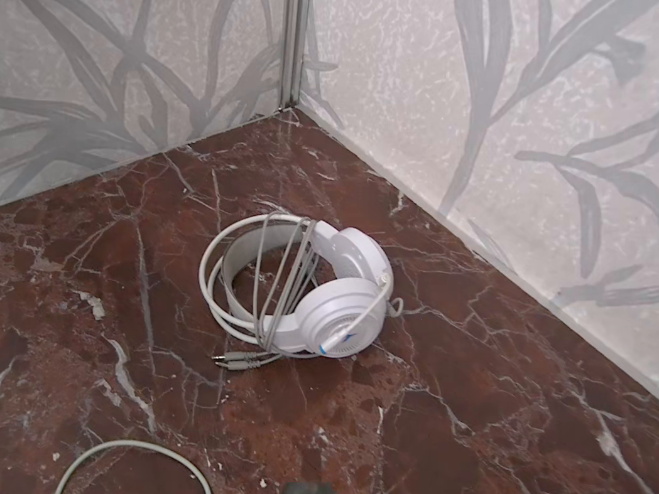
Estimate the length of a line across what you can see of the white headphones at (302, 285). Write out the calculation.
Actual size ≈ 22.2 cm
Opposite edges: (204, 297), (392, 275)
Apparent size = sqrt((392 - 204)^2 + (297 - 275)^2) = 189 px
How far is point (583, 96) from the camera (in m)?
0.476
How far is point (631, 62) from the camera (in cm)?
43.2
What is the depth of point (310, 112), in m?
0.846
